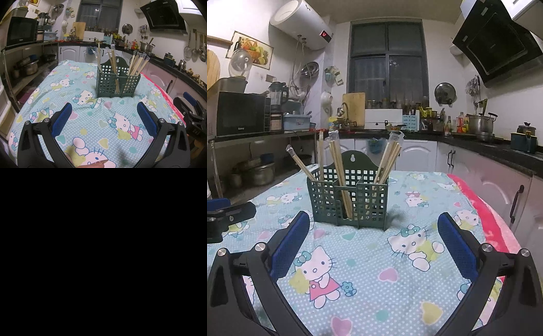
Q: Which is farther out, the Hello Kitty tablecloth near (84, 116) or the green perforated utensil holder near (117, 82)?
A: green perforated utensil holder
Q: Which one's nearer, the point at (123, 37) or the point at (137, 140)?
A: point at (137, 140)
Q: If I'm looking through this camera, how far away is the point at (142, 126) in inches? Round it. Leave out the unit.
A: 8
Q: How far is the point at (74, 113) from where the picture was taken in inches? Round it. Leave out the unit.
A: 9
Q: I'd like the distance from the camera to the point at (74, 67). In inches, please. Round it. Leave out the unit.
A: 23
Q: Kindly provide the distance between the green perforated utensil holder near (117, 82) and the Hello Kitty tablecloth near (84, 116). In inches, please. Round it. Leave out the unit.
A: 7
